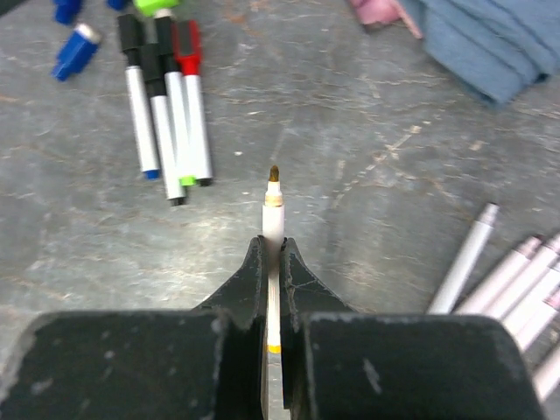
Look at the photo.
In this picture, how far from the camera is the uncapped pen located at <274, 210>? Measure in m.

Around 0.137 metres.

Say the depth of the spot at <201, 13>. Measure in m.

Around 0.222 metres.

Answer this for the image: the spot at <502, 259> closer to the camera than the spot at <130, 97>? True or false?

True.

depth from camera for the spot at <312, 80>
Measure in m.

Around 0.213 metres.

Q: distance between the uncapped pen located at <274, 210> and the spot at <201, 13>? Measure in m.

Around 0.162 metres.

For this image, determine the depth of the spot at <290, 246>. Measure in m.

Around 0.131 metres.

What's the depth to the spot at <169, 57>? Measure in m.

Around 0.214 metres.

